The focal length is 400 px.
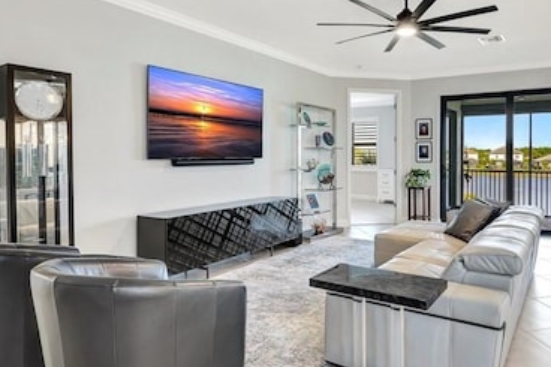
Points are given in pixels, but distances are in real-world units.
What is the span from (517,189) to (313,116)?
359 centimetres

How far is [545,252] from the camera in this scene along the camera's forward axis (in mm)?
4729

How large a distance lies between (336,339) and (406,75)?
556cm

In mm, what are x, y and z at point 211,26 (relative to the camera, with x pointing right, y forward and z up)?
(-683, 4726, 1795)

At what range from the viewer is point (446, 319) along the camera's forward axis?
6.39 ft

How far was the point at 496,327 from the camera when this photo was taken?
1.80m

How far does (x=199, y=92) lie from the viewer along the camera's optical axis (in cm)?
471

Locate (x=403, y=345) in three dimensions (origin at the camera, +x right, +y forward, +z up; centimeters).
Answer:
(66, 203, -82)

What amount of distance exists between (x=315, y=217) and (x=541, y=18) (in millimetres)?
4127

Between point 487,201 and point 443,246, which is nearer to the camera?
point 443,246

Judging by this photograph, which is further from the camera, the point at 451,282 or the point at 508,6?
the point at 508,6

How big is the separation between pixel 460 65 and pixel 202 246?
189 inches

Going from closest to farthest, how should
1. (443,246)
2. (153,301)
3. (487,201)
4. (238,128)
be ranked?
(153,301) → (443,246) → (487,201) → (238,128)

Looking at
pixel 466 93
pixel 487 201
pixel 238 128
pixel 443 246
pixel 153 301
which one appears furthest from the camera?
pixel 466 93

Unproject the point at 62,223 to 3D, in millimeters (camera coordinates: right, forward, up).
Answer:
(-1620, 3625, -301)

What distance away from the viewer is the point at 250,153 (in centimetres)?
536

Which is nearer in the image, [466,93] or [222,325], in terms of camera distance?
[222,325]

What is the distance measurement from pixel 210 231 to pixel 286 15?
235cm

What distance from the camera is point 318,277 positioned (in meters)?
2.00

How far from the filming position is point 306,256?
5.05 m

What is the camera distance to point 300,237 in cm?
560

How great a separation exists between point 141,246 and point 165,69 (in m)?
1.76

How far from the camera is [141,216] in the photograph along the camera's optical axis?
165 inches
